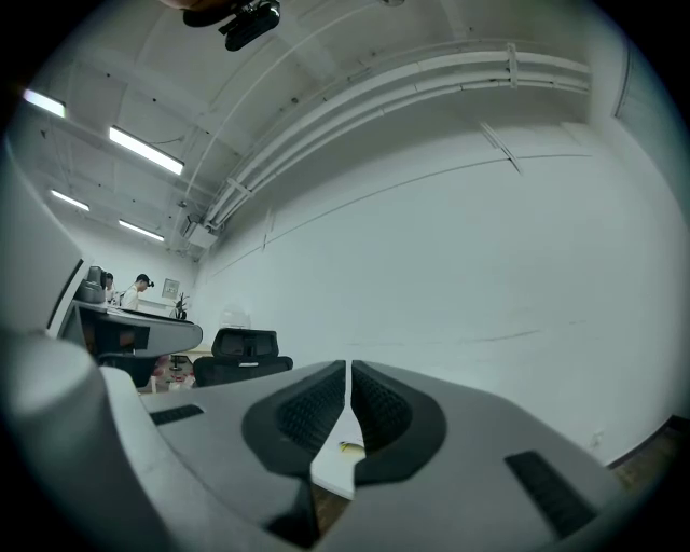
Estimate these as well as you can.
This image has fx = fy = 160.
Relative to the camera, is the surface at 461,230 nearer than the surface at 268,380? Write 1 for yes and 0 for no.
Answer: 0
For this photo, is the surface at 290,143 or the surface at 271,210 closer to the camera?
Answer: the surface at 290,143
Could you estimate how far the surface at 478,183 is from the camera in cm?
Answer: about 80.1 centimetres
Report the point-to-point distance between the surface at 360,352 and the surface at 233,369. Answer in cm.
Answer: about 69.6 centimetres
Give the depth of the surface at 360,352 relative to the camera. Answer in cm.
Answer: about 93.2 centimetres
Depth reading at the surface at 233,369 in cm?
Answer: about 63.1 centimetres
